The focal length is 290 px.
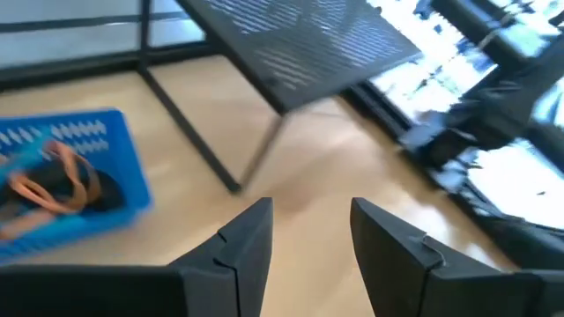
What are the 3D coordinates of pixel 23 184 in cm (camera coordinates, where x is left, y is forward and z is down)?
(19.9, 21.5, 1.8)

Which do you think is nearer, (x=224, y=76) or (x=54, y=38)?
(x=224, y=76)

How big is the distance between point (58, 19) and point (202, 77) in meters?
1.603

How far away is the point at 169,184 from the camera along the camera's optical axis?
31.7 cm

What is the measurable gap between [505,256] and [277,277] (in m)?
0.419

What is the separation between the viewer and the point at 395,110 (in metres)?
0.573

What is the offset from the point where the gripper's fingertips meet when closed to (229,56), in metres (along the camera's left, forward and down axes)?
(0.059, 0.141, -0.111)

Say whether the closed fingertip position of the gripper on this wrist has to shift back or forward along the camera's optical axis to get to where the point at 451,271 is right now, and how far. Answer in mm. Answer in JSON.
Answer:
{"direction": "back", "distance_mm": 54}

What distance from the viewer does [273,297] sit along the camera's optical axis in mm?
292

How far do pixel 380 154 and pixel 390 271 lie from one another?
452 millimetres

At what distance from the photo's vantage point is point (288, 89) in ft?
0.800

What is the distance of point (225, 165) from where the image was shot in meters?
0.360

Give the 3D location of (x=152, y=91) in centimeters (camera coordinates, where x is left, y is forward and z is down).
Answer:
(17.8, 38.1, -9.4)

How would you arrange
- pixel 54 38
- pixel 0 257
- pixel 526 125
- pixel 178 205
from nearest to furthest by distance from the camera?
pixel 0 257 < pixel 178 205 < pixel 526 125 < pixel 54 38

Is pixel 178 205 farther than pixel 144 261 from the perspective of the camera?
Yes

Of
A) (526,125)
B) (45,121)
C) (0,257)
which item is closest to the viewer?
(0,257)

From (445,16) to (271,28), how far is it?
31.99 inches

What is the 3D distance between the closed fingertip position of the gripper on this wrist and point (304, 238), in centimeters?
24.7

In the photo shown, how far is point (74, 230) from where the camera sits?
22.0cm

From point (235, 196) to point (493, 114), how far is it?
0.378 metres

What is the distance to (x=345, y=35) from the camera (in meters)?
0.353

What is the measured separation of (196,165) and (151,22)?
0.184 m

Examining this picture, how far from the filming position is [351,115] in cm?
53.2

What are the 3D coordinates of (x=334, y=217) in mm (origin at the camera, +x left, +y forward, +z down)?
(-66, 381, 76)

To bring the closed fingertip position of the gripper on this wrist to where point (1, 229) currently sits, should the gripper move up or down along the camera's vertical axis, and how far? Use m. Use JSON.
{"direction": "down", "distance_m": 0.028}

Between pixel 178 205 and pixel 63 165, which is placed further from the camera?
pixel 178 205

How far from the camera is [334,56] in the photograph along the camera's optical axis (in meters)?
0.309
